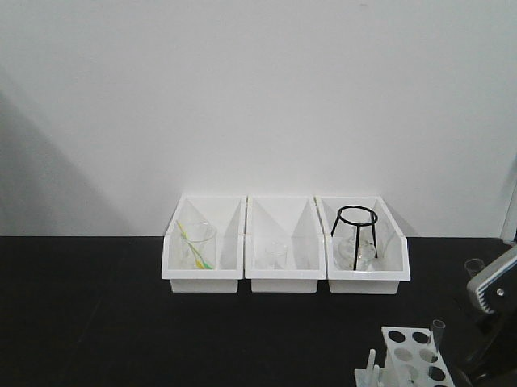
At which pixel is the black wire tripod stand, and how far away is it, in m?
(338, 218), 0.927 m
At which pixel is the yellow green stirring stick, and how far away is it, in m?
(200, 262), 0.863 m
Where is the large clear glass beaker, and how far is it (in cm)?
(196, 239), 95.8 cm
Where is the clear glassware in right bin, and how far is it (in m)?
(355, 250), 0.858 m
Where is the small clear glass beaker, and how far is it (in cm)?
(275, 251), 90.4 cm
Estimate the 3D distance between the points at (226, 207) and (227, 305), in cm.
25.3
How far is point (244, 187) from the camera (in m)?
0.933
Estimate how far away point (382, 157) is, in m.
0.900
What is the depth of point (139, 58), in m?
0.815
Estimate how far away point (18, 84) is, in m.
0.831
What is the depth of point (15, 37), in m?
0.790
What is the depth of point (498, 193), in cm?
92.7
